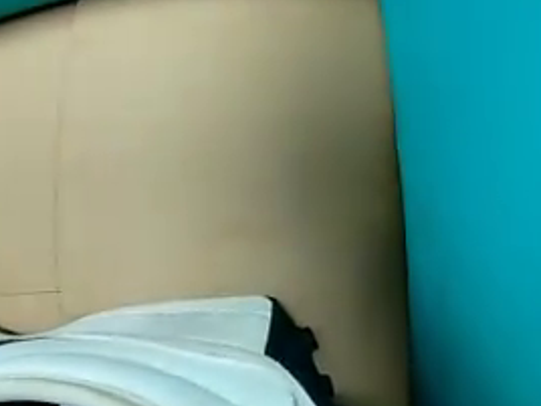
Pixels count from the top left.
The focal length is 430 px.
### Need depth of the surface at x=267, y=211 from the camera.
16.4 centimetres

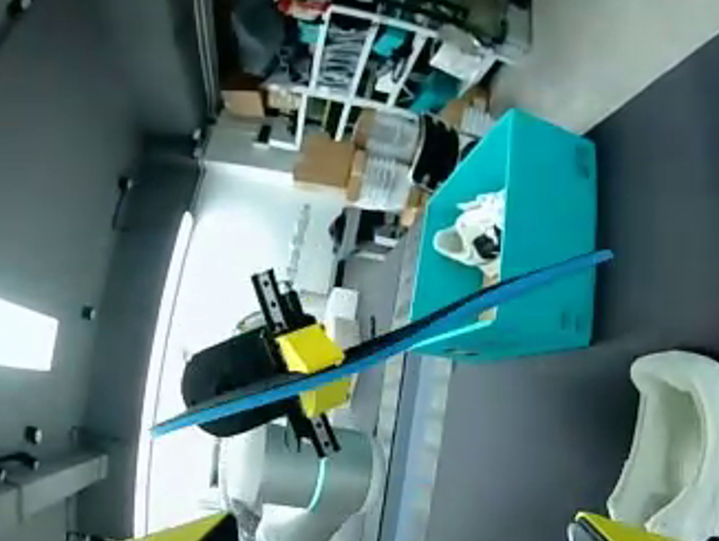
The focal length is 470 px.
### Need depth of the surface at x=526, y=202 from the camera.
53.7 centimetres

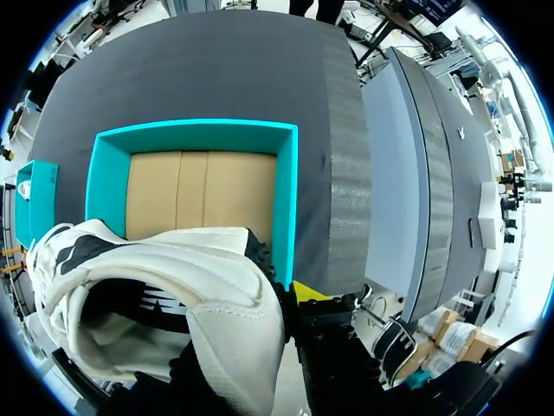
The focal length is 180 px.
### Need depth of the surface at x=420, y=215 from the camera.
52.4 centimetres

